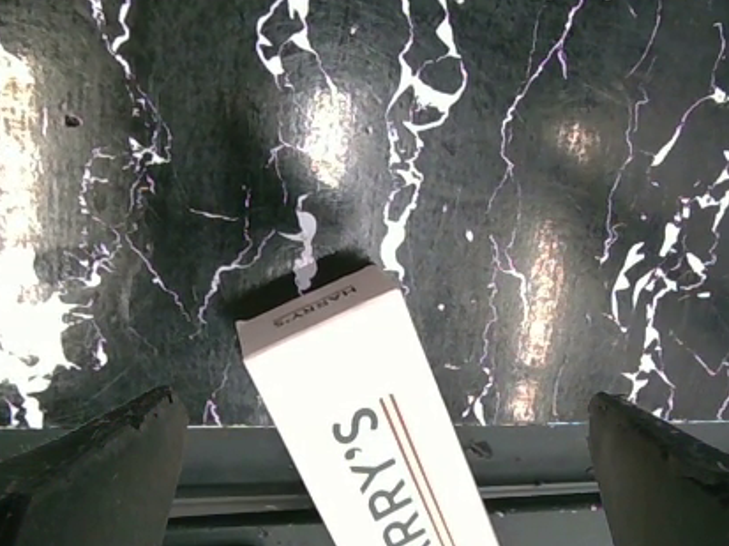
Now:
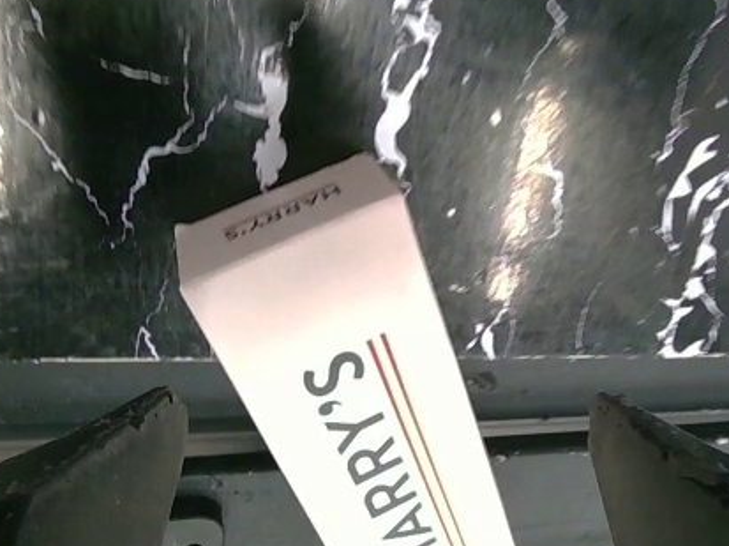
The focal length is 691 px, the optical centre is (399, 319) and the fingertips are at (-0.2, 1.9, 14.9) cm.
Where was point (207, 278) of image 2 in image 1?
[260, 352]
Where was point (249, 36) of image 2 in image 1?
[290, 187]
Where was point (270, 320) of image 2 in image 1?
[307, 383]
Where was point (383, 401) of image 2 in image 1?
[394, 449]
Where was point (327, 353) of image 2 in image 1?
[350, 409]
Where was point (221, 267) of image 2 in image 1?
[271, 344]
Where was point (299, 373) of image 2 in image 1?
[329, 425]
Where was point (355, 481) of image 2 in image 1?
[375, 518]
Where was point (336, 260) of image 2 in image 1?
[353, 337]
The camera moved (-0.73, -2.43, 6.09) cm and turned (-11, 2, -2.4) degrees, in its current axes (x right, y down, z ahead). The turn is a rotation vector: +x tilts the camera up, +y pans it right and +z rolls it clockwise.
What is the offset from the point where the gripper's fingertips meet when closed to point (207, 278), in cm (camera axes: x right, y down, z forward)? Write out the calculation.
Same point in image 1: (260, 352)
Lens distortion: small
With the camera's turn undone = (260, 352) rotated by (11, -2, 2.4) degrees = (235, 212)
Disparity in y = 212 - 278 = -66 px
Pixels from centre = 212 - 319 = -107 px
Depth = (focal length · move down - pixels from centre · move ahead) / disparity = (691 · (-2.43) - (-107) · 6.09) / (-66) = (-1679.13 - (-651.63)) / (-66) = -1027.5 / (-66) = 15.6 cm
Right of the camera = (x - centre x) · depth / focal length = (207 - 399) · 15.6 / 691 = -4.3 cm
Down from the camera = (y - centre y) · depth / focal length = (278 - 319) · 15.6 / 691 = -0.9 cm
Offset = (right, down, depth) - fingertips = (-4.3, -0.9, 15.6) - (-0.2, 1.9, 14.9) = (-4.1, -2.8, 0.7) cm
Between the fingers? no
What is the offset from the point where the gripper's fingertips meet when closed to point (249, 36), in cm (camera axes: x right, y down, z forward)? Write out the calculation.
Same point in image 1: (290, 187)
Lens distortion: small
With the camera's turn undone = (290, 187) rotated by (11, -2, 2.4) degrees = (267, 36)
Disparity in x = 267 - 249 = 18 px
Pixels from centre = 267 - 399 = -132 px
Depth = (focal length · move right - pixels from centre · move ahead) / disparity = (691 · (-0.73) - (-132) · 6.09) / 18 = (-504.43 - (-803.88)) / 18 = 299.45 / 18 = 16.6 cm
Right of the camera = (x - centre x) · depth / focal length = (249 - 399) · 16.6 / 691 = -3.6 cm
Down from the camera = (y - centre y) · depth / focal length = (36 - 319) · 16.6 / 691 = -6.8 cm
Offset = (right, down, depth) - fingertips = (-3.6, -6.8, 16.6) - (-0.2, 1.9, 14.9) = (-3.4, -8.7, 1.7) cm
Between the fingers? no
